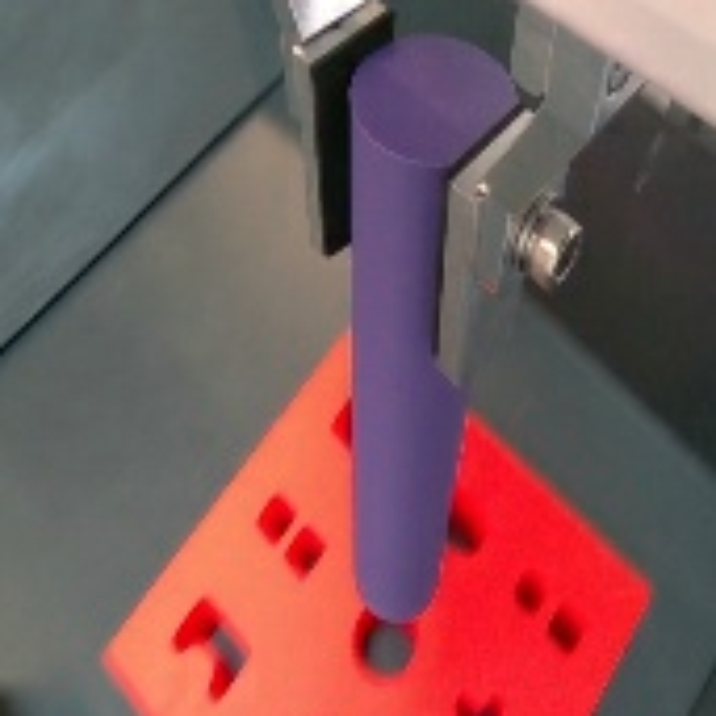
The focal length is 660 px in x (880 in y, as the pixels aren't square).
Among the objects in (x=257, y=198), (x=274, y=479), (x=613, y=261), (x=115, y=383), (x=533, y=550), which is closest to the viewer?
(x=533, y=550)

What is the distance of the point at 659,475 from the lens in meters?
0.45

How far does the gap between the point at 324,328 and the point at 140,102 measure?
214 mm

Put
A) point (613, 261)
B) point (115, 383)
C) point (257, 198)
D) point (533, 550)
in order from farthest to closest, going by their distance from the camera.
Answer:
point (257, 198)
point (115, 383)
point (613, 261)
point (533, 550)

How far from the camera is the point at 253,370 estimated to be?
0.50 m

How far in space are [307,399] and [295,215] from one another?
16.4 centimetres

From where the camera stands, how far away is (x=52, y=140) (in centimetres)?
52.4

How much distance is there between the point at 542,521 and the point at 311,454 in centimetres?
14.7

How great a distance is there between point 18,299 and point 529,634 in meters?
0.42

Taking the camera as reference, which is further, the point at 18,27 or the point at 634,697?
the point at 18,27

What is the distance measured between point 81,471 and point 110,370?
63mm

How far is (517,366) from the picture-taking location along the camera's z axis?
0.49 meters

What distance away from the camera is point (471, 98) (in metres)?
0.13

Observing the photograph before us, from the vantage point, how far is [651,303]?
43.2 cm

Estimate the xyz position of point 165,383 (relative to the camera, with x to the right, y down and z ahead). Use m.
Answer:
(-0.146, 0.015, 0.501)

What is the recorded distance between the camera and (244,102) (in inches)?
23.36

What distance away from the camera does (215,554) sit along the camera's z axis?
1.302 feet

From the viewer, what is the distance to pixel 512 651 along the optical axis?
0.36 metres

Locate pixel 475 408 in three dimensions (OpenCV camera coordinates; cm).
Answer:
(8.6, 2.8, 47.7)

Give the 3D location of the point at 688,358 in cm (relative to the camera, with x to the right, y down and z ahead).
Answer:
(22.0, 0.0, 42.7)

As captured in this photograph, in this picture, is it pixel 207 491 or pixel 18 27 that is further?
pixel 18 27

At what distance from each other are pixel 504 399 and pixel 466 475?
8.8cm

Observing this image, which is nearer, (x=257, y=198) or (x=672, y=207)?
(x=672, y=207)
